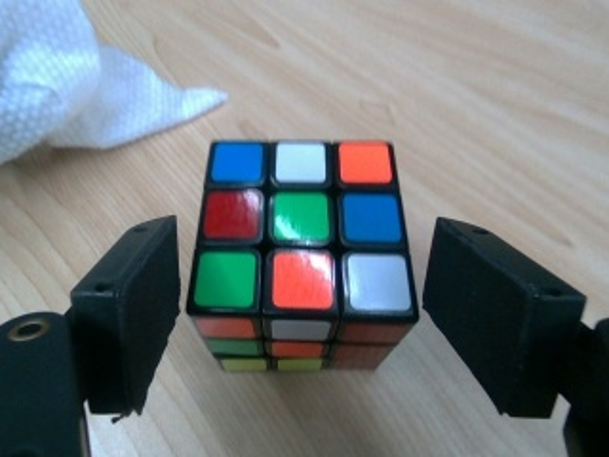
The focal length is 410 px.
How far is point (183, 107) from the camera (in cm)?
21.6
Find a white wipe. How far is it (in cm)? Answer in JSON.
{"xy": [29, 86], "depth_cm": 15.1}
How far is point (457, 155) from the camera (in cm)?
19.3
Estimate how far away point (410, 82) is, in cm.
22.0
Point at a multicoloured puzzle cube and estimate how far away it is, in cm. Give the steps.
Position in the image: (303, 298)
Edges: (195, 256), (408, 256)
Apparent size = 408 - 195 = 213 px
Real size: about 4.7 cm
Depth = focal length * real size / apparent size = 410 * 4.7 / 213 = 9.0 cm
